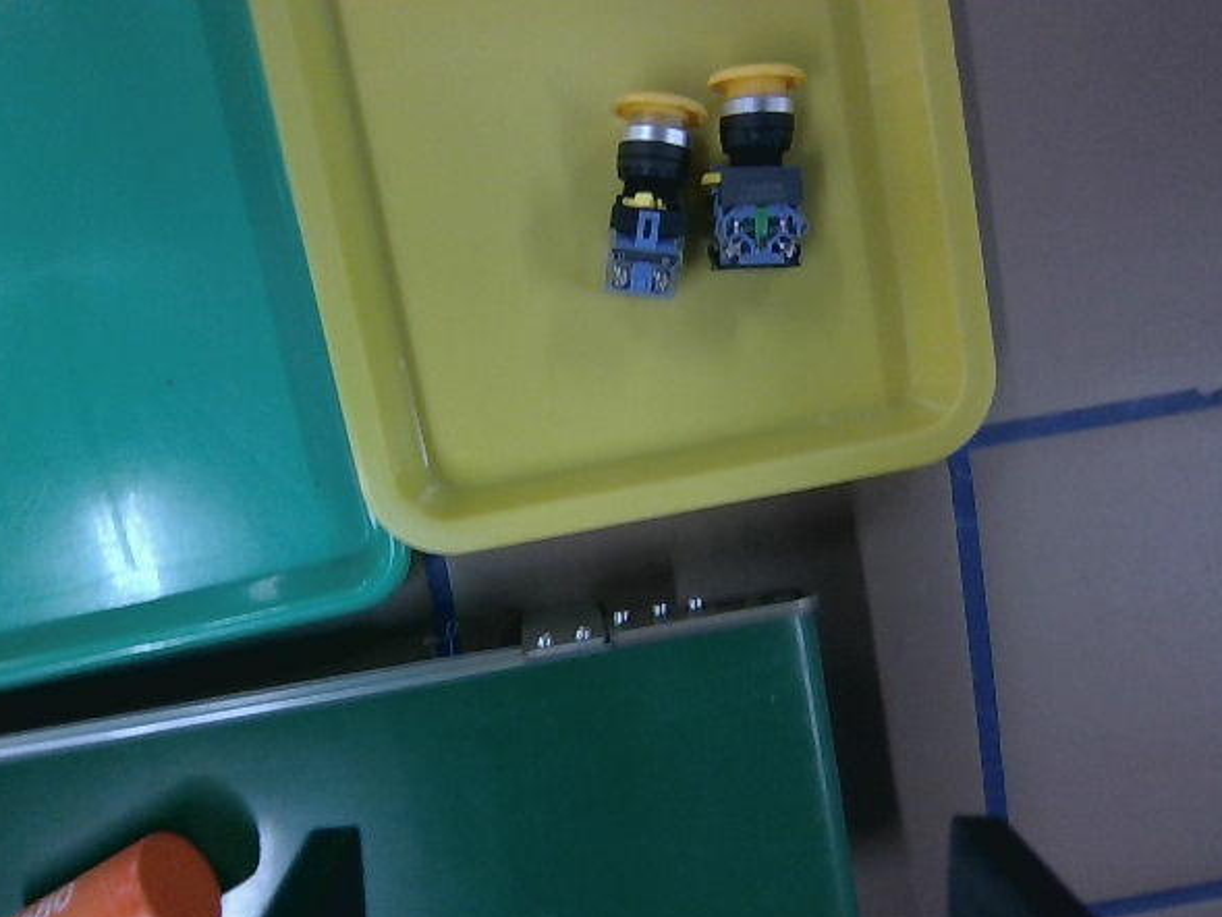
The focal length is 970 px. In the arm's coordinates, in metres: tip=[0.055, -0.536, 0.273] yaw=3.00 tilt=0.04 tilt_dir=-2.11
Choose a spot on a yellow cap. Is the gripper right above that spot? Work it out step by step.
Yellow cap: at (752, 79)
Going straight down, the gripper lands at: (599, 579)
Error right in the image: about 0.061 m
Error up in the image: about 0.201 m
Image right, in the arm's axes = (cos(yaw), sin(yaw)) = (cos(3.00), sin(3.00)) = (-0.990, 0.141)
Image up, in the arm's axes = (-sin(yaw), cos(yaw)) = (-0.141, -0.990)
Move = error right * image right + error up * image up = 0.061 * (-0.990, 0.141) + 0.201 * (-0.141, -0.990) = (-0.089, -0.190) m
New position = tip + move = (0.055, -0.536) + (-0.089, -0.190) = (-0.034, -0.726) m
Length of the move = sqrt((-0.089)^2 + (-0.190)^2) = 0.210 m
Lined up (within 0.02 m)? 0.210 >= 0.02, so no
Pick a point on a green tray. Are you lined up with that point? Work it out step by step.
Green tray: at (133, 484)
Going straight down, the gripper lands at: (599, 579)
Error right in the image: about -0.201 m
Error up in the image: about 0.048 m
Image right, in the arm's axes = (cos(yaw), sin(yaw)) = (cos(3.00), sin(3.00)) = (-0.990, 0.141)
Image up, in the arm's axes = (-sin(yaw), cos(yaw)) = (-0.141, -0.990)
Move = error right * image right + error up * image up = -0.201 * (-0.990, 0.141) + 0.048 * (-0.141, -0.990) = (0.192, -0.076) m
New position = tip + move = (0.055, -0.536) + (0.192, -0.076) = (0.247, -0.612) m
Length of the move = sqrt(0.192^2 + (-0.076)^2) = 0.206 m
Lined up (within 0.02 m)? 0.206 >= 0.02, so no
